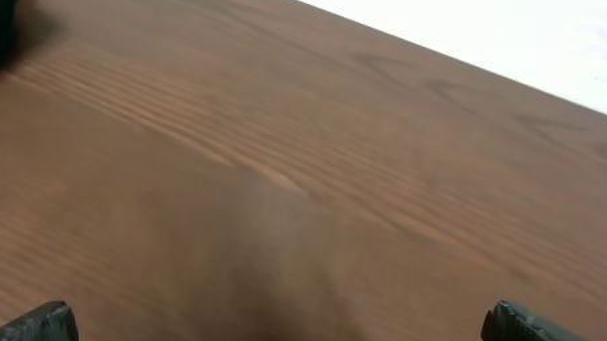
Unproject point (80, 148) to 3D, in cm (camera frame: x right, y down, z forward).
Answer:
(-15.9, -1.6, 30.1)

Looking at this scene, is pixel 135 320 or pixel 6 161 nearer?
pixel 135 320

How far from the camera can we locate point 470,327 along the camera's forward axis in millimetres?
282

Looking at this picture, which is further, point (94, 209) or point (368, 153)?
point (368, 153)

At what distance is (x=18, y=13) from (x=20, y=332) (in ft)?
1.421

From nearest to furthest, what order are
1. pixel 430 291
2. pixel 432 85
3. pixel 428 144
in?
pixel 430 291, pixel 428 144, pixel 432 85

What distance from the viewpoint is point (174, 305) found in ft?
0.780

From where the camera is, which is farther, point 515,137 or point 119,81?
point 515,137

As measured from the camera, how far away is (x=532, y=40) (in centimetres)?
55.8

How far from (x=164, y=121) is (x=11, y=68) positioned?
13.5 cm

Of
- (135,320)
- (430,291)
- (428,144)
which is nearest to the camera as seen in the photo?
(135,320)

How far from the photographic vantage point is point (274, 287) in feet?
0.867

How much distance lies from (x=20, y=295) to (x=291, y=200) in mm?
178

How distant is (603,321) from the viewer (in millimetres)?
316

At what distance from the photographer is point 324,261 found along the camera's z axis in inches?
11.34

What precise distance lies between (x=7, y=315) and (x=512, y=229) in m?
0.358

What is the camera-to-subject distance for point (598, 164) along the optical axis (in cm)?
48.1

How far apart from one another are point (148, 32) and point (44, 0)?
0.112 m

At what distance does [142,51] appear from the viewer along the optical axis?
40.9 centimetres

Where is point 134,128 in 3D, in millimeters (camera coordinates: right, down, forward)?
(-132, -33, 330)

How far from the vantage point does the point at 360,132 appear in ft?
1.335

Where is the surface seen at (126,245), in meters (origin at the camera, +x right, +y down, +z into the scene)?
(-0.107, 0.046, 0.256)

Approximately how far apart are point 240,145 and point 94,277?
153mm
